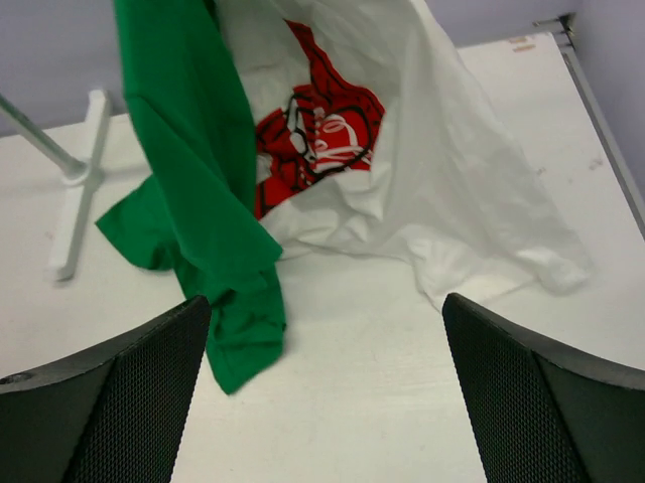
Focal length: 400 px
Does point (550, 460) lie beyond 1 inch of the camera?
Yes.
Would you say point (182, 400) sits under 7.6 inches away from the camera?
Yes.
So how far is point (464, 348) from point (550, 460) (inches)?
2.1 inches.
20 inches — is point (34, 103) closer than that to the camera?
No.
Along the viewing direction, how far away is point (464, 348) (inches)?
5.2 inches.
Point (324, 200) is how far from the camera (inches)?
18.9 inches.
